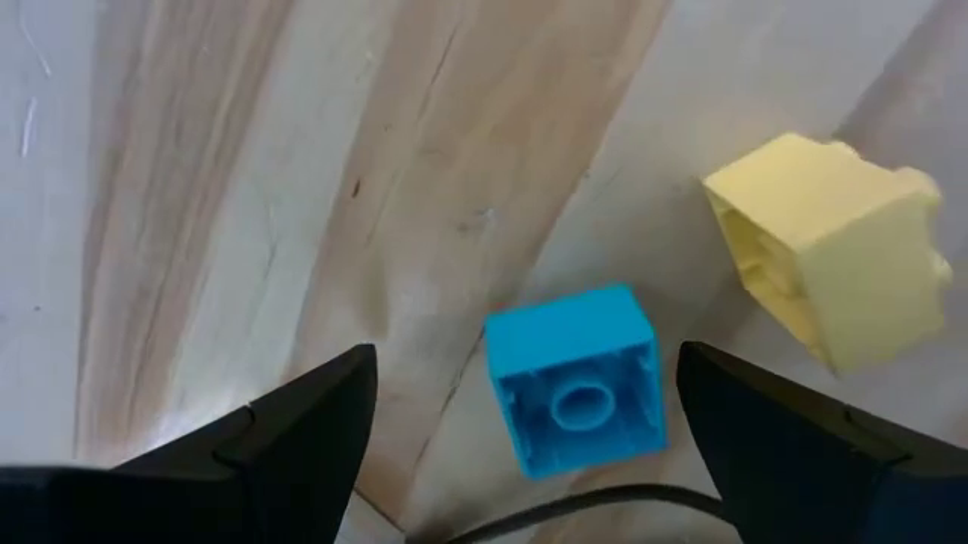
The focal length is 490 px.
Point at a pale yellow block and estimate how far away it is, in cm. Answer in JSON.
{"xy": [831, 250], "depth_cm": 7.4}
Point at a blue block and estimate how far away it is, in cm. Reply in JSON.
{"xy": [575, 396], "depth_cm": 9.9}
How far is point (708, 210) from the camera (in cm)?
10.2
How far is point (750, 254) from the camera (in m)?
0.098
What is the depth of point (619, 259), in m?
0.107
